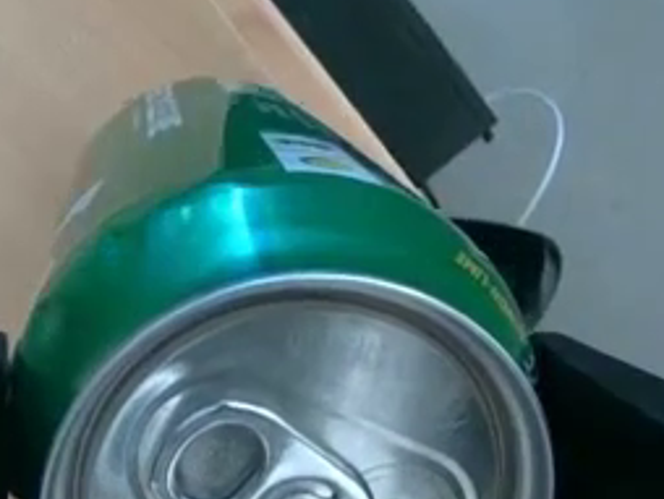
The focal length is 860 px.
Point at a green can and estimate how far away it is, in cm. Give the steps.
Position in the image: (281, 434)
Edges: (11, 394), (534, 394)
Size in the image = 534 − 11 = 523 px
Physical size ≈ 5.6 cm
Distance = focal length × physical size / size in the image = 860 × 5.6 / 523 = 9.2 cm
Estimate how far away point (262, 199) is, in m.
0.090
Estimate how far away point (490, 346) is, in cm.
8.7
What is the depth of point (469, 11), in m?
1.238
